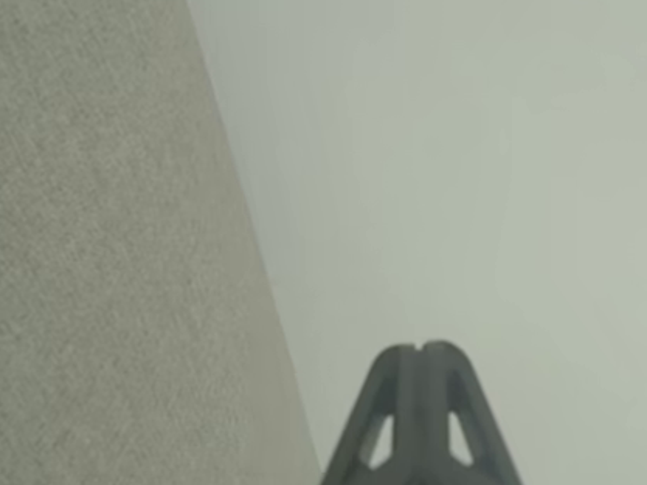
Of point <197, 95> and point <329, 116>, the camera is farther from point <329, 116>.
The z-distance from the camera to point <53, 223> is 25.1 cm.
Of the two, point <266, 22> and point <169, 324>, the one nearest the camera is point <169, 324>.
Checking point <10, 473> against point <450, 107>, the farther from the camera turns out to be point <450, 107>.
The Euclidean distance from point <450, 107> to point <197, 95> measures 26.8 cm.
